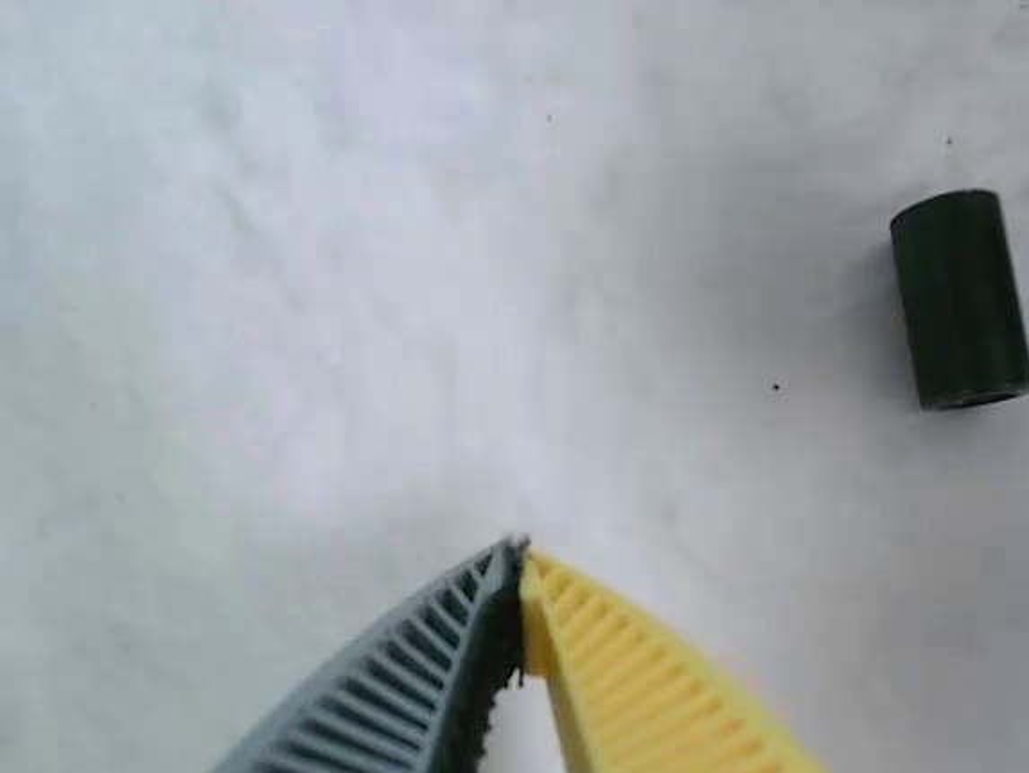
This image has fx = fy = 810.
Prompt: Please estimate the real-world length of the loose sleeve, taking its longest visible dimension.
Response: 3.8cm.

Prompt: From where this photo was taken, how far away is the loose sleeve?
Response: 14.0cm.

